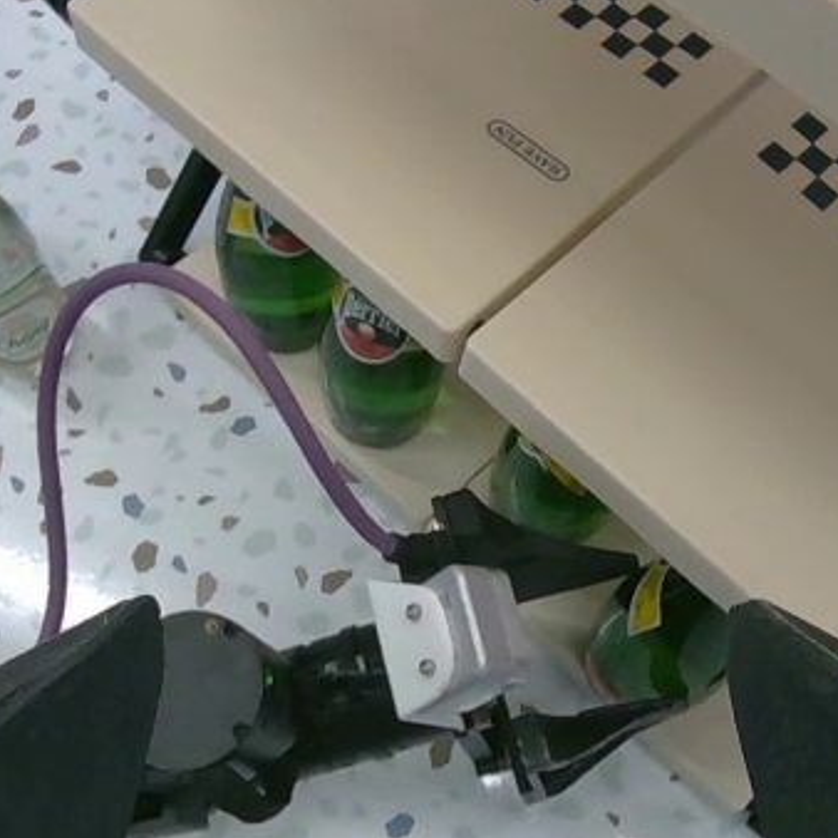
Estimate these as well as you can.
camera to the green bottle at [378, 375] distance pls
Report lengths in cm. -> About 49.2 cm from the camera.
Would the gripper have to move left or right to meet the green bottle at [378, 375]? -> The green bottle at [378, 375]? left.
